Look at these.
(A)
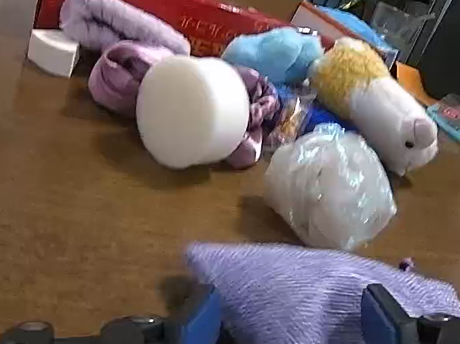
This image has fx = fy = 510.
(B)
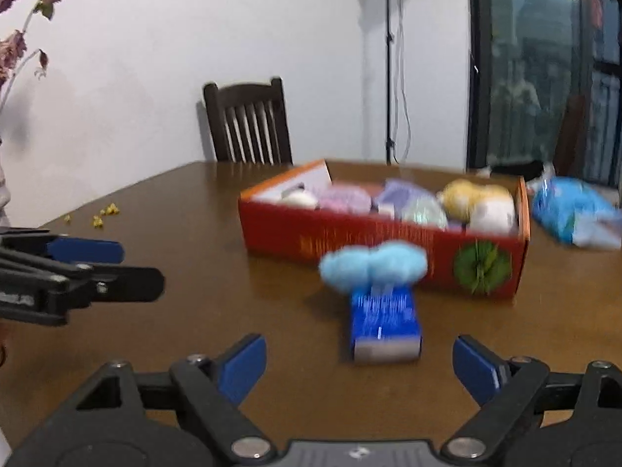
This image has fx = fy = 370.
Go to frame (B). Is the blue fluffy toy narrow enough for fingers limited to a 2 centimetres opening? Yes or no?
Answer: No
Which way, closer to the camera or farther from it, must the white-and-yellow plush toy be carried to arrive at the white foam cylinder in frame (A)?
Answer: closer
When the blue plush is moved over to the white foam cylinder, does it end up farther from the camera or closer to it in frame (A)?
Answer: closer
